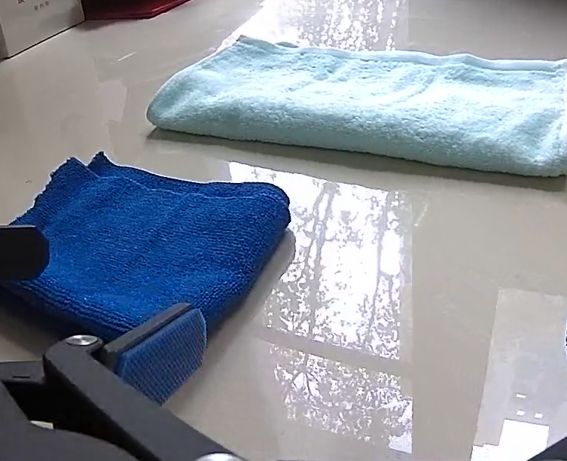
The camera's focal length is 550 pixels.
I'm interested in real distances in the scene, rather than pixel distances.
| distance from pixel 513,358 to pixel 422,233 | 9cm |
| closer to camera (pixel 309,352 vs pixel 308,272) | pixel 309,352 |
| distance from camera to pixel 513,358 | 22cm |
